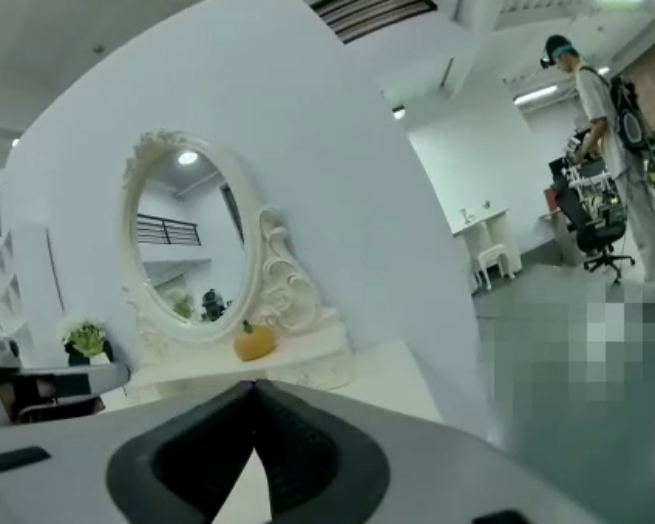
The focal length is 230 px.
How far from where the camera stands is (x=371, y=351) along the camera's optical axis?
1.838ft

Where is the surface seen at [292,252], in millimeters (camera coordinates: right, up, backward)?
(-88, 24, -597)

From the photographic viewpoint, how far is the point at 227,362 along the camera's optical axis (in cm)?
50.7

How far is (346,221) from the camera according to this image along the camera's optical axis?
0.58 m

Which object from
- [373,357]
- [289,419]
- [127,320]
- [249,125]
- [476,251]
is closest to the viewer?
[289,419]

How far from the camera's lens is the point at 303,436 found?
0.07m

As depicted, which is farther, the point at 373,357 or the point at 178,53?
the point at 178,53

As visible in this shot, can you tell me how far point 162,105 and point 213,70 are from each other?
24.7 centimetres

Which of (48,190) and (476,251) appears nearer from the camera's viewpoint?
(48,190)

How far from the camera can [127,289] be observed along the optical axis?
0.60 metres

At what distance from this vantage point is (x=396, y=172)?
563mm

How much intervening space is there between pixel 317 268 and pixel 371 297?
150 millimetres

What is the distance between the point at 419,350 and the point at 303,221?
16.94 inches

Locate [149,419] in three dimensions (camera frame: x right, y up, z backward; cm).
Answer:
(-5.9, -5.7, -5.6)

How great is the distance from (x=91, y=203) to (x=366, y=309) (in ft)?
4.19

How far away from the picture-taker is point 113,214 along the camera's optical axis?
705 millimetres

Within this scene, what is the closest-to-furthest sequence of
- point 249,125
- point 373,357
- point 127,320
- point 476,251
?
point 373,357 → point 249,125 → point 127,320 → point 476,251

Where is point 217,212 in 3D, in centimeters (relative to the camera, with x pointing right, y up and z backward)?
(-31.4, 14.8, -61.5)

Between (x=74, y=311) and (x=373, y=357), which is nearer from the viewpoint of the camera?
(x=373, y=357)

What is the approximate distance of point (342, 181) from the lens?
577 millimetres

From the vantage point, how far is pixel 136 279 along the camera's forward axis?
0.61 m

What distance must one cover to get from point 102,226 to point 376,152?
3.698 feet

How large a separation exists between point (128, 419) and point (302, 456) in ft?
0.21
